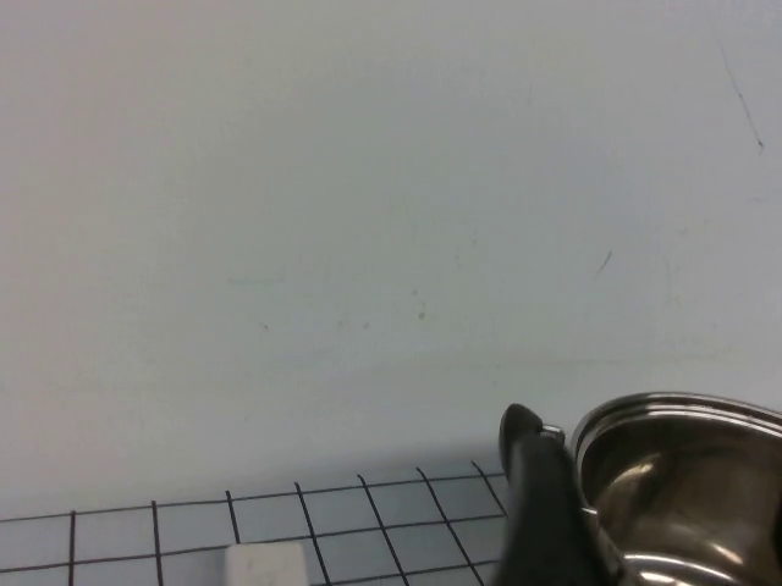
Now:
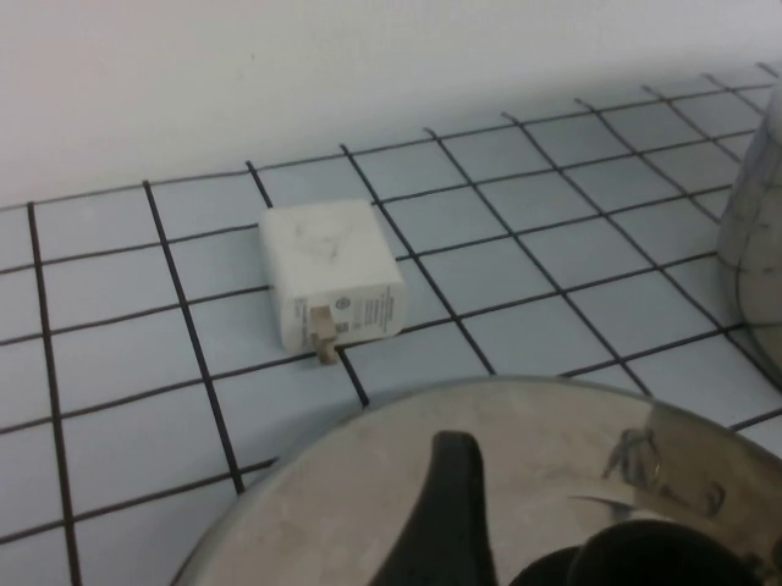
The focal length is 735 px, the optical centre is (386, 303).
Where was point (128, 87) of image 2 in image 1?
[157, 440]
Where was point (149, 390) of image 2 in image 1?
out of view
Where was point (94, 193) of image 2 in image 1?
[117, 508]
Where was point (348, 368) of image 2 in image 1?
out of view
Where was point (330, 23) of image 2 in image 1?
[299, 408]
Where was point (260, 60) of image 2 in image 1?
[249, 427]
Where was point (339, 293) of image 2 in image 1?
out of view
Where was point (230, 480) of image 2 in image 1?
out of view
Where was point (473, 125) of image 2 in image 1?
[393, 476]
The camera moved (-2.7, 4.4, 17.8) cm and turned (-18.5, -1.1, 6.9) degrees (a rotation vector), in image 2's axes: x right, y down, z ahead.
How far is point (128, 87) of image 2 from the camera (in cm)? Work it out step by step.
In image 1: (157, 440)
Lens distortion: small
Without the rotation = (157, 440) rotated by (18.5, 1.1, -6.9) degrees = (179, 226)
Parallax in y = 226 - 87 = 139 px
Pixels from centre = 226 - 303 = -77 px
Depth = (focal length × move down - pixels from centre × move ahead) / parallax = (735 × 4.4 - (-77) × 17.8) / 139 = (3234 - (-1370.6)) / 139 = 4604.6 / 139 = 33.1 cm
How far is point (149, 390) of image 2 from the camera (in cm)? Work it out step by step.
In image 1: out of view, so can't triangulate
Estimated depth ≈ 25.1 cm
